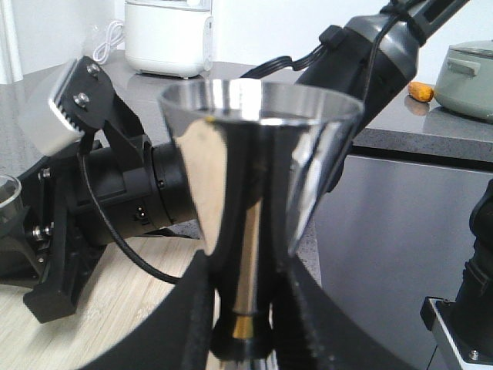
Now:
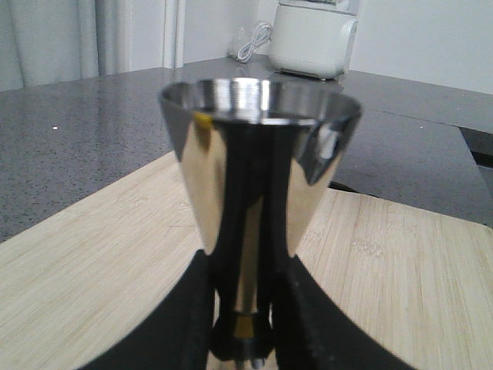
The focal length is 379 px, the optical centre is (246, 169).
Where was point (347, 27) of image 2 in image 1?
[201, 24]
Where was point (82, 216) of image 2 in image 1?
out of view
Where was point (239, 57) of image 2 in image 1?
[96, 59]
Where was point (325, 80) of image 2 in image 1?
[189, 79]
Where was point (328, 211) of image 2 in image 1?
[128, 269]
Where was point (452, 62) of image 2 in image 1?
[309, 49]
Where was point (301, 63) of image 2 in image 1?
[160, 64]
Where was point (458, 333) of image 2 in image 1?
out of view
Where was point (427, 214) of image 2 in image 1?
hidden
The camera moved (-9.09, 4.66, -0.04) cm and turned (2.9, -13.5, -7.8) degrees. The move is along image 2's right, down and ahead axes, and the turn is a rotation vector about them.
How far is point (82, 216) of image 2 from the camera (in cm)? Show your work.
Match in image 1: out of view, so can't triangulate
Depth by eye ≈ 24.0 cm
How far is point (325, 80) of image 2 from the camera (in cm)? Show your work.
Match in image 1: (189, 79)
Lens distortion: small
Without the rotation = (189, 79) rotated by (-2.9, 13.5, 7.8) degrees = (290, 99)
Parallax in x = 290 - 325 = -35 px
Pixels from centre = 290 - 246 = 44 px
Depth = (focal length · move right - pixels from centre · move ahead) / parallax = (379 · (-9.09) - 44 · (-0.04)) / (-35) = (-3445.11 - (-1.76)) / (-35) = -3443.35 / (-35) = 98.4 cm
